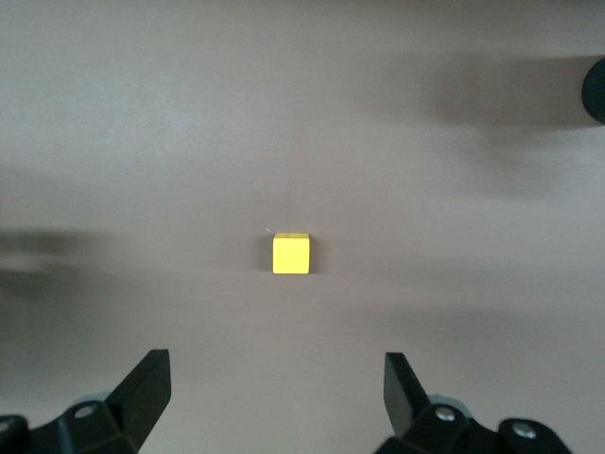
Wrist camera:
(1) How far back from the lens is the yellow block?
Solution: 50.4 cm
